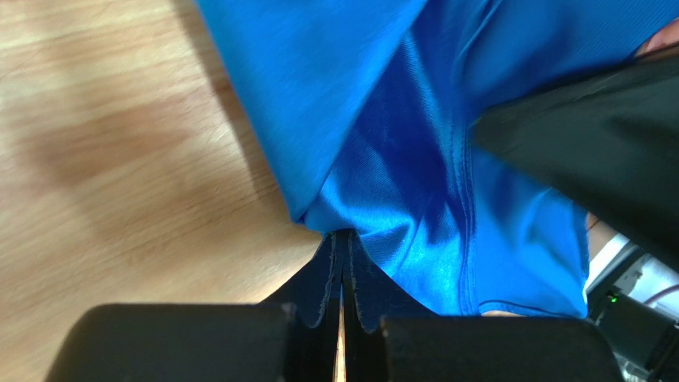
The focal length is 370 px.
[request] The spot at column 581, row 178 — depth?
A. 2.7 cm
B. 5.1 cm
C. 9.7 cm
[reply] C
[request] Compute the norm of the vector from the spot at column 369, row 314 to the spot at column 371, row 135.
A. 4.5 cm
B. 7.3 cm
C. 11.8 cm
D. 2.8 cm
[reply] B
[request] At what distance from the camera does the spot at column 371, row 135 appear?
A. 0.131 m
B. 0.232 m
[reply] A
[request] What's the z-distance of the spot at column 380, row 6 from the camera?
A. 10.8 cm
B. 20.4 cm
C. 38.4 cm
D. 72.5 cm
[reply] A
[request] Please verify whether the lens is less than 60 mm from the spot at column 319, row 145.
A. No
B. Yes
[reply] A
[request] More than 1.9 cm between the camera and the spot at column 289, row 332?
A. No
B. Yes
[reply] B
